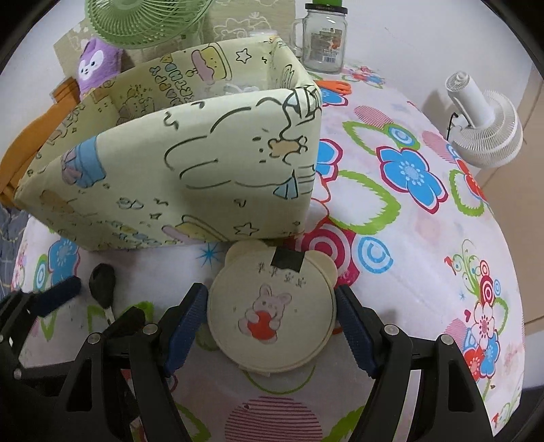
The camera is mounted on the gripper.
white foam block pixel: No white foam block in view
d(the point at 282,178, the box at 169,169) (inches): 2
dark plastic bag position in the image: Not in this picture
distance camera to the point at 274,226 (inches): 5
